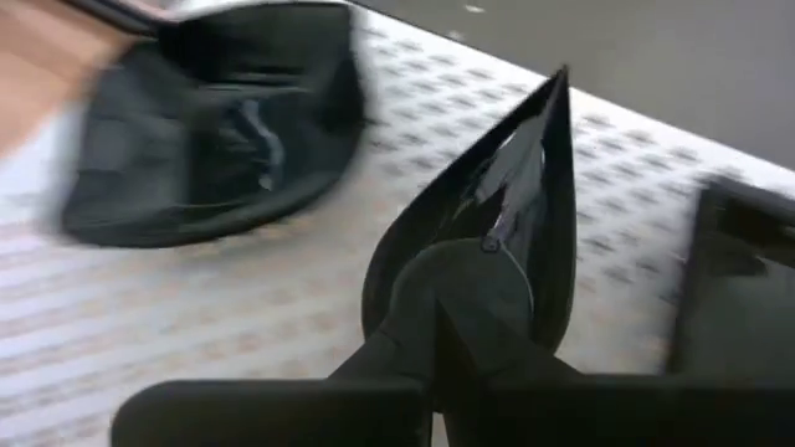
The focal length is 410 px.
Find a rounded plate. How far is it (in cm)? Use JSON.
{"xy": [213, 137], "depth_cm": 12.6}
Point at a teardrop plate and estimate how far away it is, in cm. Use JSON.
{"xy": [528, 162], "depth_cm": 10.7}
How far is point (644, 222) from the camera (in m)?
0.132
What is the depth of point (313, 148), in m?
0.129
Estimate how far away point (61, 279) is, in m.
0.126
